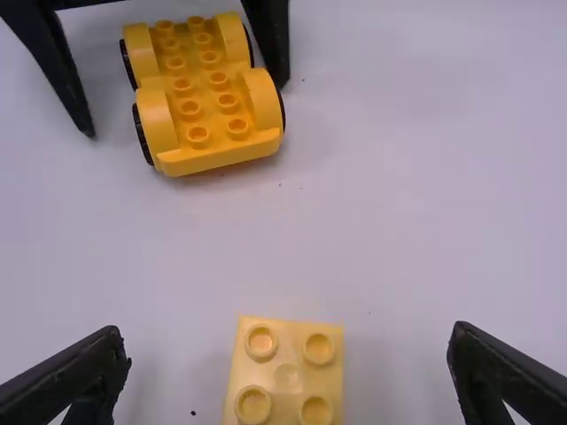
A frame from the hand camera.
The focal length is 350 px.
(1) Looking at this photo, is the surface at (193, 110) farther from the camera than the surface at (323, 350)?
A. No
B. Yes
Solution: B
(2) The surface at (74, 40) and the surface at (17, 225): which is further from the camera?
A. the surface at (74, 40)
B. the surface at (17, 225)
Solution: A
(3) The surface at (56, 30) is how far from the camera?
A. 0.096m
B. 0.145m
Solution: B
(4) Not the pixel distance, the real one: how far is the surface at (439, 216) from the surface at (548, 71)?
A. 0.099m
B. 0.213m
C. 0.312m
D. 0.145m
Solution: D
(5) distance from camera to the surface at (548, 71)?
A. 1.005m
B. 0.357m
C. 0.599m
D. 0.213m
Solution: D
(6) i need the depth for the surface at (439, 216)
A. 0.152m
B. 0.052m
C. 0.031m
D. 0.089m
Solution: A
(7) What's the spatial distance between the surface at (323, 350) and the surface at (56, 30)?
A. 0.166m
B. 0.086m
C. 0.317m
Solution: A
